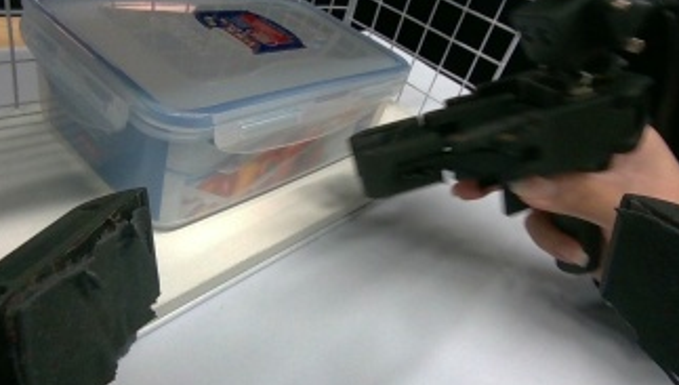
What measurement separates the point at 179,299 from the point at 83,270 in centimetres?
13.6

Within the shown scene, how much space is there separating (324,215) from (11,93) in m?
0.196

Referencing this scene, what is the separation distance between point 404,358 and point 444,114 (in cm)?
12.4

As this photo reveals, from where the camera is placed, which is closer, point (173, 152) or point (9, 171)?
point (173, 152)

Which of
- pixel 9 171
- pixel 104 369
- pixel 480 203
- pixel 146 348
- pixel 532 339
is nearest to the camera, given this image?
pixel 104 369

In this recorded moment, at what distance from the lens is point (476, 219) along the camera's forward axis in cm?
33.8

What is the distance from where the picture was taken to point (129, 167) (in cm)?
19.6

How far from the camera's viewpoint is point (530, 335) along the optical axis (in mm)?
260

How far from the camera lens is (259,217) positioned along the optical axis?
9.54 inches

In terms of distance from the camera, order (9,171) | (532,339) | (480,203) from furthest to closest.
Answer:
(480,203)
(532,339)
(9,171)

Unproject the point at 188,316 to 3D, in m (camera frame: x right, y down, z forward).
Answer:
(-0.066, 0.054, 0.198)

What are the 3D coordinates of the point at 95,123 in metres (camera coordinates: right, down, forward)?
(-0.107, -0.031, 0.198)

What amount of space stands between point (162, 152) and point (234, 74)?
2.02 inches

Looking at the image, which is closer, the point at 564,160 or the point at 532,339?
the point at 564,160

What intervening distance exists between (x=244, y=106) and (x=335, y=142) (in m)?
0.095

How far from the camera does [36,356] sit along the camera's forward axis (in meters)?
0.056

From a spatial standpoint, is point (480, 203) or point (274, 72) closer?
point (274, 72)

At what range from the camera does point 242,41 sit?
241mm

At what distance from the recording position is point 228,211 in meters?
0.239

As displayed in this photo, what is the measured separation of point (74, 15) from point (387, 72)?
0.540 feet

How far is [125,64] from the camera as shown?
18.6 cm

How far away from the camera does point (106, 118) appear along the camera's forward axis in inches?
7.38

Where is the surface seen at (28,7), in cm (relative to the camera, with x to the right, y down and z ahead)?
(-14.3, -8.5, 20.5)
